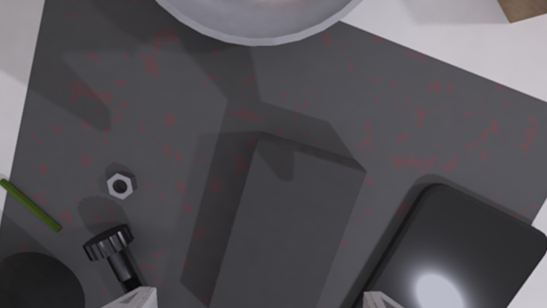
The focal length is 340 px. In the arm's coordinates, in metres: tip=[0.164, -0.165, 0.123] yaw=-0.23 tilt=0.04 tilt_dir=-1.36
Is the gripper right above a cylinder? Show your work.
Cylinder: at (9, 306)
Where the gripper would land: (265, 242)
Offset right in the image ≈ -0.123 m
Offset up in the image ≈ -0.029 m
Image right, in the arm's axes = (cos(yaw), sin(yaw)) = (cos(-0.23), sin(-0.23)) = (0.974, -0.228)
Image up, in the arm's axes = (-sin(yaw), cos(yaw)) = (0.228, 0.974)
Move = offset right × image right + offset up × image up = -0.123 × (0.974, -0.228) + (-0.029) × (0.228, 0.974) = (-0.126, 0.000) m
Target = tip + move = (0.164, -0.165) + (-0.126, 0.000) = (0.038, -0.165) m
Length of the move = √((-0.126)² + 0.000²) = 0.126 m
Lined up (within 0.02 m)? 0.126 ≥ 0.02, so no
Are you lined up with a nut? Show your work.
Nut: at (116, 187)
Where the gripper would land: (265, 242)
Offset right in the image ≈ -0.084 m
Offset up in the image ≈ 0.019 m
Image right, in the arm's axes = (cos(yaw), sin(yaw)) = (cos(-0.23), sin(-0.23)) = (0.974, -0.228)
Image up, in the arm's axes = (-sin(yaw), cos(yaw)) = (0.228, 0.974)
Move = offset right × image right + offset up × image up = -0.084 × (0.974, -0.228) + 0.019 × (0.228, 0.974) = (-0.077, 0.038) m
Target = tip + move = (0.164, -0.165) + (-0.077, 0.038) = (0.087, -0.127) m
Length of the move = √((-0.077)² + 0.038²) = 0.086 m
Lined up (within 0.02 m)? 0.086 ≥ 0.02, so no
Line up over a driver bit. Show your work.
Driver bit: at (29, 205)
Where the gripper would land: (265, 242)
Offset right in the image ≈ -0.134 m
Offset up in the image ≈ 0.009 m
Image right, in the arm's axes = (cos(yaw), sin(yaw)) = (cos(-0.23), sin(-0.23)) = (0.974, -0.228)
Image up, in the arm's axes = (-sin(yaw), cos(yaw)) = (0.228, 0.974)
Move = offset right × image right + offset up × image up = -0.134 × (0.974, -0.228) + 0.009 × (0.228, 0.974) = (-0.128, 0.039) m
Target = tip + move = (0.164, -0.165) + (-0.128, 0.039) = (0.036, -0.126) m
Length of the move = √((-0.128)² + 0.039²) = 0.134 m
Already lined up (within 0.02 m)? 0.134 ≥ 0.02, so no
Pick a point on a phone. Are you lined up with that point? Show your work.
Phone: at (449, 269)
Where the gripper would land: (265, 242)
Offset right in the image ≈ 0.100 m
Offset up in the image ≈ -0.025 m
Image right, in the arm's axes = (cos(yaw), sin(yaw)) = (cos(-0.23), sin(-0.23)) = (0.974, -0.228)
Image up, in the arm's axes = (-sin(yaw), cos(yaw)) = (0.228, 0.974)
Move = offset right × image right + offset up × image up = 0.100 × (0.974, -0.228) + (-0.025) × (0.228, 0.974) = (0.092, -0.047) m
Target = tip + move = (0.164, -0.165) + (0.092, -0.047) = (0.256, -0.212) m
Length of the move = √(0.092² + (-0.047)²) = 0.103 m
Lined up (within 0.02 m)? 0.103 ≥ 0.02, so no
